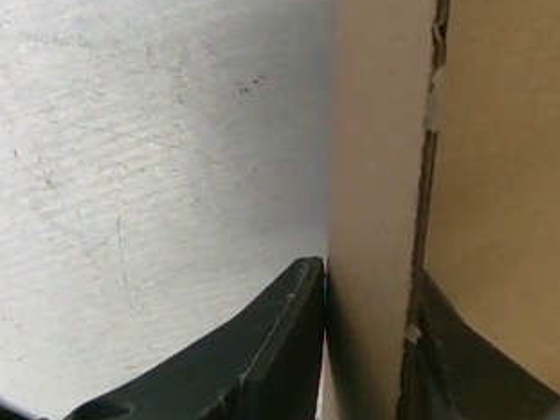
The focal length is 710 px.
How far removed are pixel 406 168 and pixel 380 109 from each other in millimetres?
14

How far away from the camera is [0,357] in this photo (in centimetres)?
18.9

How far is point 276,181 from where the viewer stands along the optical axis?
0.167 meters

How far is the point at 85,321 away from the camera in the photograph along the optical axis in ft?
0.604

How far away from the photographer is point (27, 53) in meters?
0.153

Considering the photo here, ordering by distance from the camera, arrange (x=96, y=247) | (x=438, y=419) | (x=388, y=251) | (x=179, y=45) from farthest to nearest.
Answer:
(x=96, y=247) → (x=179, y=45) → (x=388, y=251) → (x=438, y=419)

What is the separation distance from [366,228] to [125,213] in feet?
0.250

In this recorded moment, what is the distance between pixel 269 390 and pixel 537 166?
96 mm

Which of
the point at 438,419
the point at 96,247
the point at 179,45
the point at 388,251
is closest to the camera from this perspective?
the point at 438,419

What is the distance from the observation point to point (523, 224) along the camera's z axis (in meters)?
0.162

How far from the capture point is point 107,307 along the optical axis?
0.182m

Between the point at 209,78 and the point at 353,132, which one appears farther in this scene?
the point at 209,78

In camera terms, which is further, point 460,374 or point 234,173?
point 234,173

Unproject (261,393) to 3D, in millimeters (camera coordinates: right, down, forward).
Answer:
(-2, 21, 84)

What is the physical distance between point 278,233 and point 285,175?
0.61 inches

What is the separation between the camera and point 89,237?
0.173 m

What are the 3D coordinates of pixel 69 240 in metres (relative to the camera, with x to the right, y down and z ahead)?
(-0.048, 0.007, 0.174)

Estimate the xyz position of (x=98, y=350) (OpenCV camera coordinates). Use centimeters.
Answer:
(-4.5, 3.6, 18.8)

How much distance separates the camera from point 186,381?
0.087 metres

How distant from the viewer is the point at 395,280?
9.9 centimetres

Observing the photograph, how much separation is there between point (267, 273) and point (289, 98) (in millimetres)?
46

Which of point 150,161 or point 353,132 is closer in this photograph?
point 353,132

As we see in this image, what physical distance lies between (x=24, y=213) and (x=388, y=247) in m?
0.100
